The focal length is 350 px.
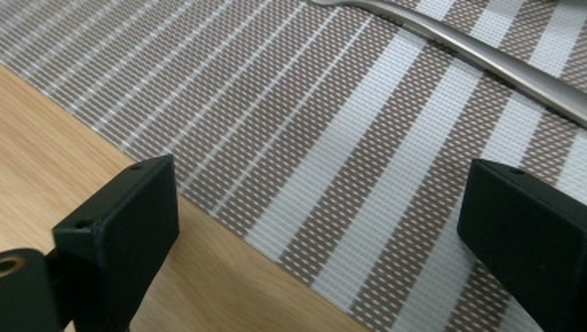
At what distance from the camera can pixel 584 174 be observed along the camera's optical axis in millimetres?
109

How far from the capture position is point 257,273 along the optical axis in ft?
0.316

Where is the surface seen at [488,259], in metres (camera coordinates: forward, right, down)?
(0.080, 0.044, 0.021)

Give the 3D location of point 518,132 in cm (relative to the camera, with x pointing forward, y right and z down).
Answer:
(11.5, 7.3, -1.1)

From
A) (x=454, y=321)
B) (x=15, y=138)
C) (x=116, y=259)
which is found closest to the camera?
(x=116, y=259)

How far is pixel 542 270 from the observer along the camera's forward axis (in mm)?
66

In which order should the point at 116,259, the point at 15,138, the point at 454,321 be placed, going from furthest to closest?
1. the point at 15,138
2. the point at 454,321
3. the point at 116,259

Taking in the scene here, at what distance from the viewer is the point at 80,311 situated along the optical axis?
61 millimetres

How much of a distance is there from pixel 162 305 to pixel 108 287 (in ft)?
0.120

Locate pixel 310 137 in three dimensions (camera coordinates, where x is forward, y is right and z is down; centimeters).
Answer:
(11.3, 0.5, -0.9)

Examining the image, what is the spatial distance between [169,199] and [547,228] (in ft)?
0.257

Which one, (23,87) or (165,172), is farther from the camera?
(23,87)

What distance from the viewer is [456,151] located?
0.112 meters

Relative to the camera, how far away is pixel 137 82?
0.121m

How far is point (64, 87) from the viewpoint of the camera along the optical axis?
0.120 m

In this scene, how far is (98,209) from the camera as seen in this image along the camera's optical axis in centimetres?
6.2

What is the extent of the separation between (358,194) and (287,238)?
25 millimetres

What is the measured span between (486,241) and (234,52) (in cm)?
10.0

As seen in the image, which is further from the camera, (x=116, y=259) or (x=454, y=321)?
(x=454, y=321)

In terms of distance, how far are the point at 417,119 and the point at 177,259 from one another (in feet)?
0.285

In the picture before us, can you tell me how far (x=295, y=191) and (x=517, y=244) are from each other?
0.057 meters

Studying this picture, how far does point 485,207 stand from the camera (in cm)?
8.0
